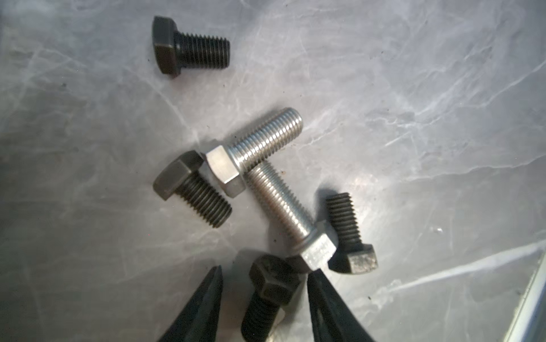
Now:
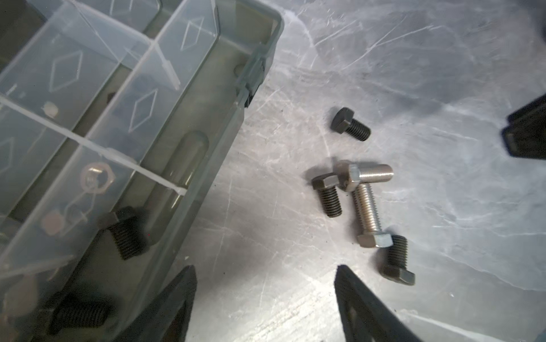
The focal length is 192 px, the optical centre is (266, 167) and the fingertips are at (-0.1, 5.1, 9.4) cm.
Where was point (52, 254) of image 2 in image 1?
out of view
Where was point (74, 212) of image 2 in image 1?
out of view
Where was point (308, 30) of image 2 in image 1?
out of view
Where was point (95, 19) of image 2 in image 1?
out of view
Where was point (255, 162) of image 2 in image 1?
[54, 205]
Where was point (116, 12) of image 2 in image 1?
out of view
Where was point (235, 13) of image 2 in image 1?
out of view
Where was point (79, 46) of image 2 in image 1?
out of view
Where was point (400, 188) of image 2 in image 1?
[319, 113]
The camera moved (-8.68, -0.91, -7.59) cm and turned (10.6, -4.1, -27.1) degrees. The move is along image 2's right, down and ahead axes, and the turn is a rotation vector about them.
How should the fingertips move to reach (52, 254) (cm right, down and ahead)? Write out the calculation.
Same point in image 1: out of view, so can't triangulate
Depth by eye ~ 11.7 cm
Right of the camera ~ -13.1 cm
Down from the camera ~ 5.0 cm
From the fingertips = (right, down, depth) - fingertips = (-13.1, 5.0, 11.7) - (-0.1, 5.1, 9.4) = (-13.0, -0.1, 2.3) cm
Between the fingers? no
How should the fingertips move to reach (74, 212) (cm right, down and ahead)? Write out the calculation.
Same point in image 1: out of view, so can't triangulate
Depth by eye ~ 12.0 cm
Right of the camera ~ -12.0 cm
Down from the camera ~ 2.6 cm
From the fingertips = (right, down, depth) - fingertips = (-12.0, 2.6, 12.0) - (-0.1, 5.1, 9.4) = (-11.9, -2.5, 2.6) cm
Between the fingers? no
